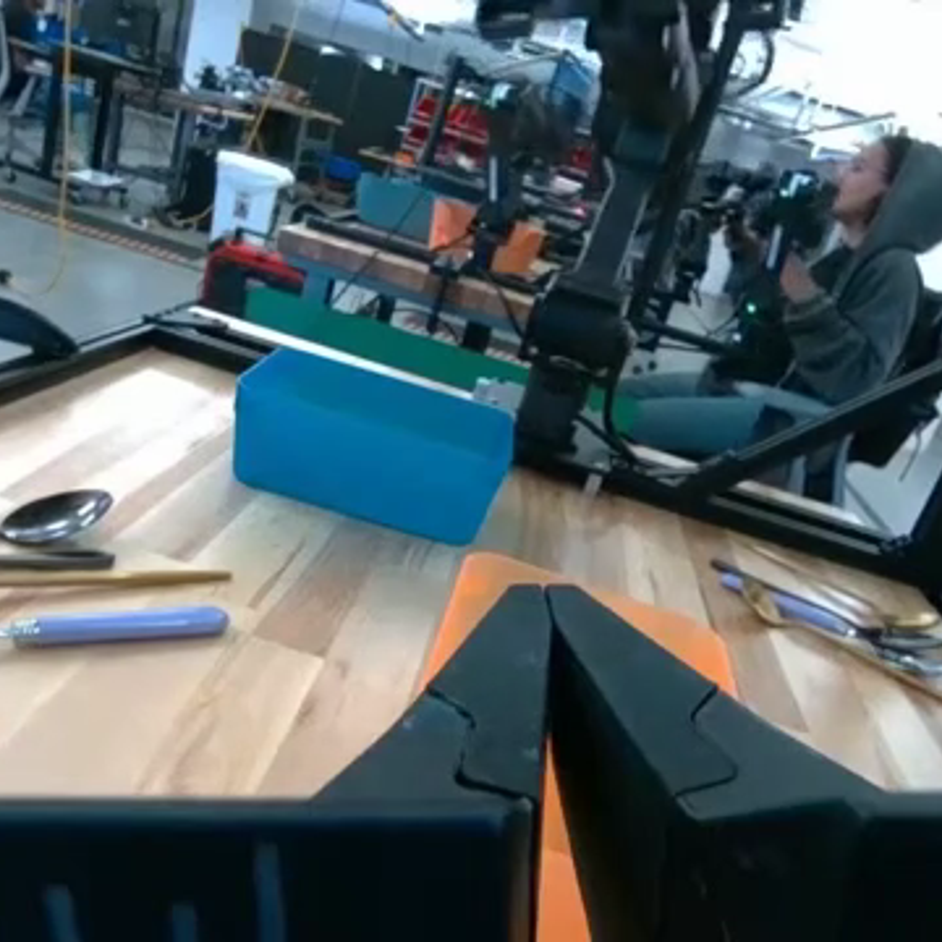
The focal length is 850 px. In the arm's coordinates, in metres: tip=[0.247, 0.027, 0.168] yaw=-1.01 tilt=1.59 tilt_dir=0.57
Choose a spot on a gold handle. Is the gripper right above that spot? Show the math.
Gold handle: pixel (160, 576)
Going straight down, the gripper lands: below the image
Error right in the image ≈ -0.126 m
Error up in the image ≈ 0.293 m
Image right, in the arm's axes = (cos(yaw), sin(yaw)) = (cos(-1.01), sin(-1.01)) = (0.532, -0.847)
Image up, in the arm's axes = (-sin(yaw), cos(yaw)) = (0.847, 0.532)
Move = error right × image right + error up × image up = -0.126 × (0.532, -0.847) + 0.293 × (0.847, 0.532) = (0.181, 0.263) m
Goal = tip + move = (0.247, 0.027) + (0.181, 0.263) = (0.428, 0.290) m
Length of the move = √(0.181² + 0.263²) = 0.319 m
Lined up (within 0.02 m)? 0.319 ≥ 0.02, so no
